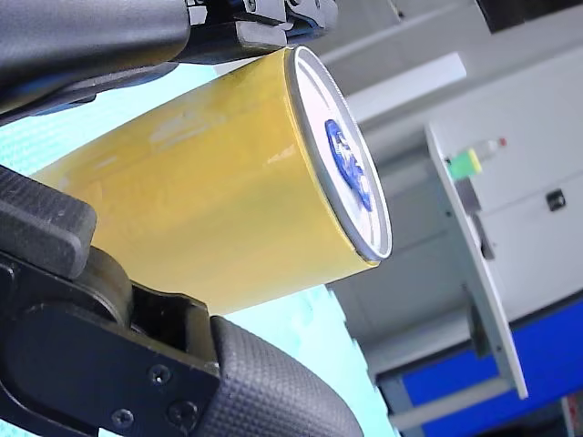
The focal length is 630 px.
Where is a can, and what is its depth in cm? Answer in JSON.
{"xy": [235, 198], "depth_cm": 11.4}
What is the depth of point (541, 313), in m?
1.99
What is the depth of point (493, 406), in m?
2.02
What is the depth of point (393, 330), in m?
2.10
